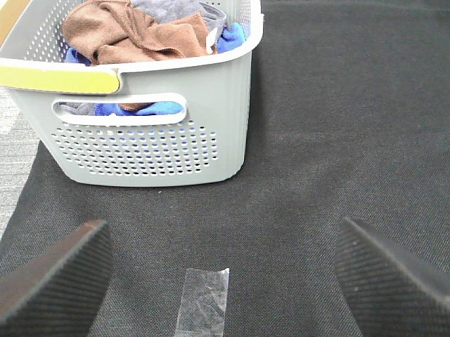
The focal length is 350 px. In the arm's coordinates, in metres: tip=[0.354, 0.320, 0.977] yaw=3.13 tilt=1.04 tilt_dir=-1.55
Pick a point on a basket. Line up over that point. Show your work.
Basket: at (155, 140)
Where the gripper would land: below the image
Offset right in the image ≈ -0.075 m
Offset up in the image ≈ 0.182 m
Image right, in the arm's axes = (cos(yaw), sin(yaw)) = (cos(3.13), sin(3.13)) = (-1.000, 0.012)
Image up, in the arm's axes = (-sin(yaw), cos(yaw)) = (-0.012, -1.000)
Move = offset right × image right + offset up × image up = -0.075 × (-1.000, 0.012) + 0.182 × (-0.012, -1.000) = (0.073, -0.183) m
Goal = tip + move = (0.354, 0.320) + (0.073, -0.183) = (0.427, 0.137) m
Distance to move = √(0.073² + (-0.183)²) = 0.197 m
Lined up before moving (within 0.02 m)? 0.197 ≥ 0.02, so no
